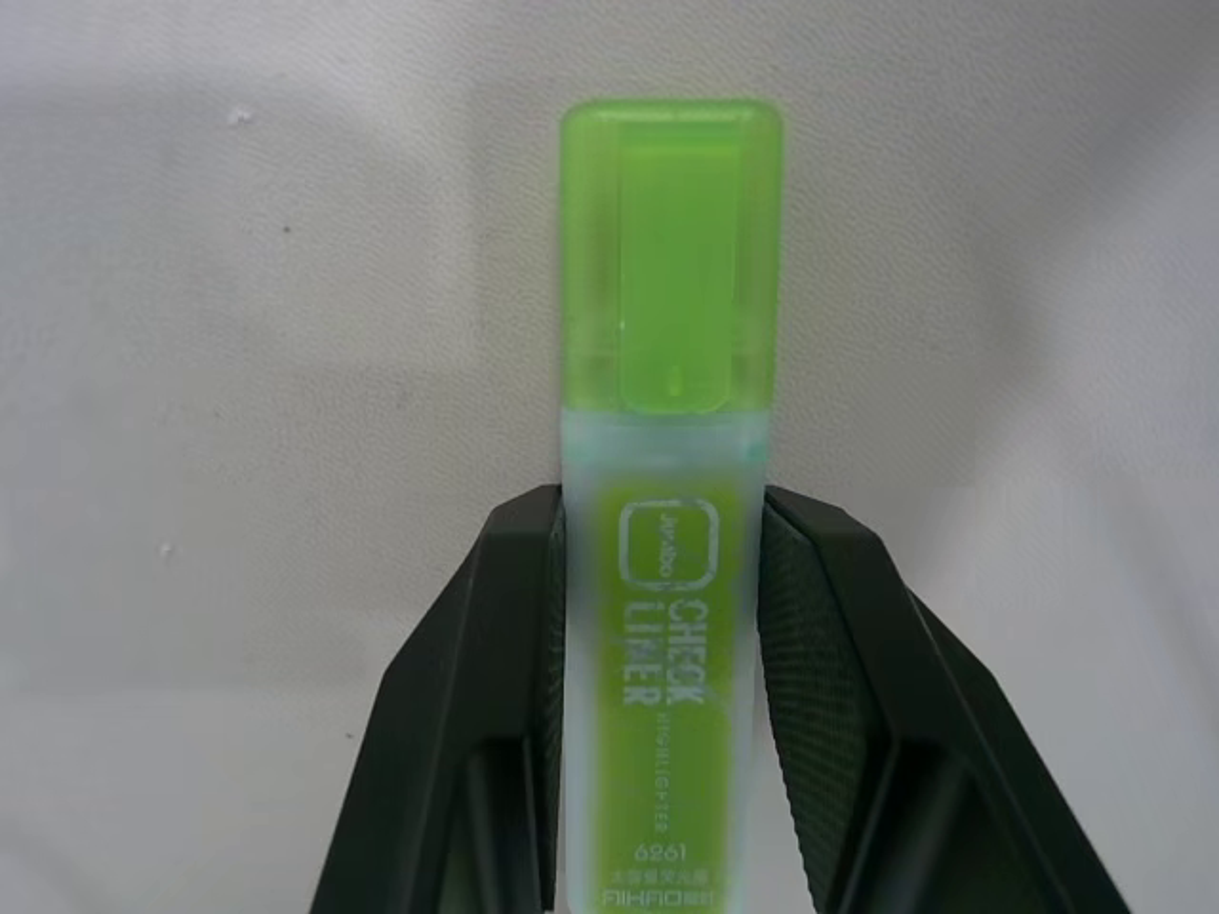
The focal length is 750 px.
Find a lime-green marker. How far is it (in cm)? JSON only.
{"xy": [671, 181], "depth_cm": 8.3}
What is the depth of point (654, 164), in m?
0.08
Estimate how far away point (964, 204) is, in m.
0.09
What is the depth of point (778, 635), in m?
0.09
